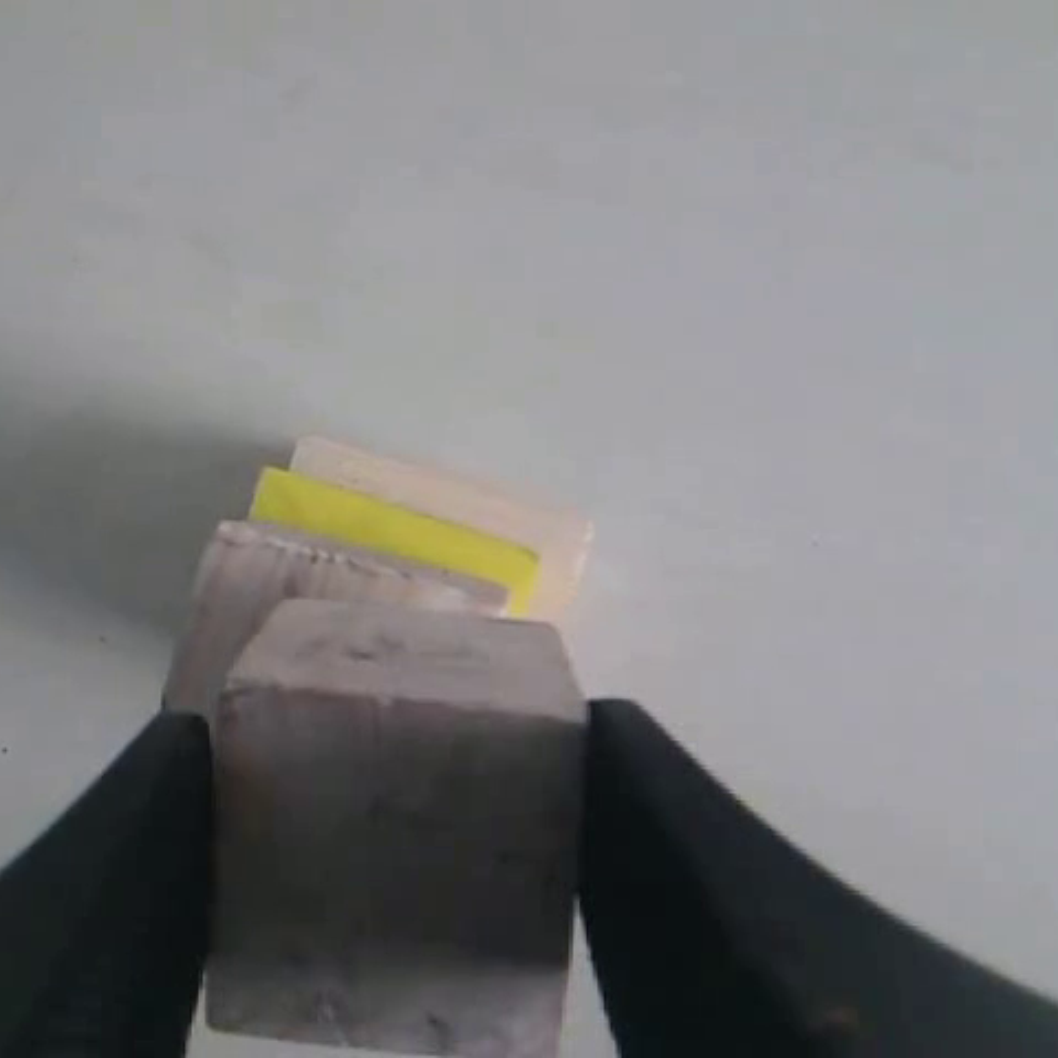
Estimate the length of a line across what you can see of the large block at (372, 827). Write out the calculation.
Real span ≈ 3.6 cm
Opposite edges: (218, 815), (576, 843)
Span in the image = sqrt((576 - 218)^2 + (843 - 815)^2) = 359 px
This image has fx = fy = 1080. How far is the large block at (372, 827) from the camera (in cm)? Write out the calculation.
Depth = focal length * real span / span in the image = 1080 * 3.6 / 359 = 10.8 cm
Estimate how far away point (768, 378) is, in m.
0.34
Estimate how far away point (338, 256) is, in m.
0.36
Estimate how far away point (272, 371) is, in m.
0.37
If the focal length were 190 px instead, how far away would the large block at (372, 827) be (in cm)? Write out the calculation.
Depth = focal length * real span / span in the image = 190 * 3.6 / 359 = 1.9 cm
